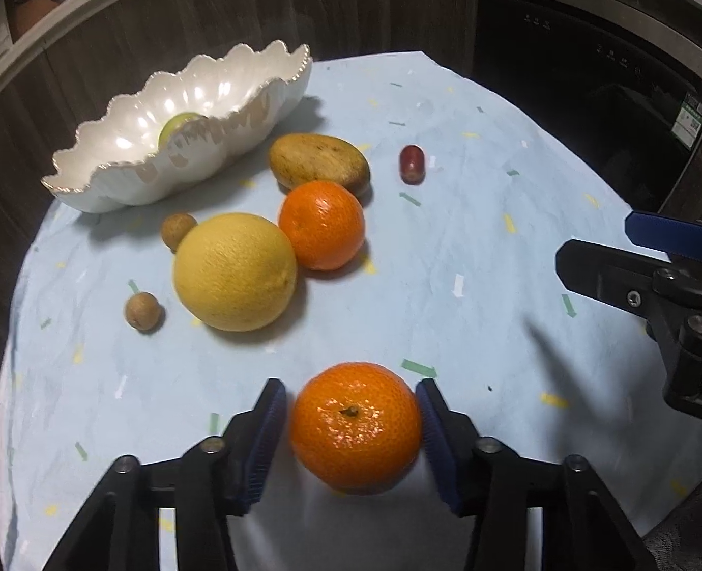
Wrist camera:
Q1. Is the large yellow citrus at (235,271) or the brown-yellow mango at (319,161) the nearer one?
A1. the large yellow citrus

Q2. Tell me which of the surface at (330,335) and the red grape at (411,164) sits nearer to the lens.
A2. the surface at (330,335)

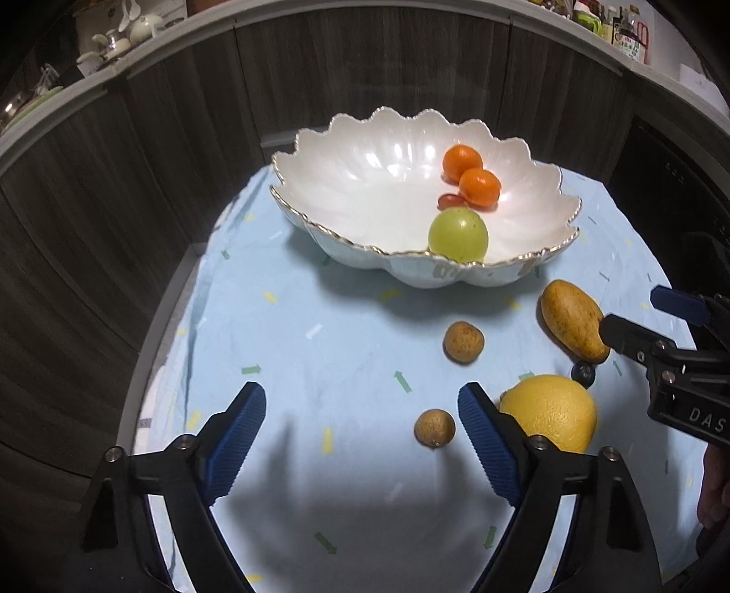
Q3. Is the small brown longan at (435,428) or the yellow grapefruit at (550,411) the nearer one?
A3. the yellow grapefruit

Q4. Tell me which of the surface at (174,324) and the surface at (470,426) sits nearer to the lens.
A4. the surface at (470,426)

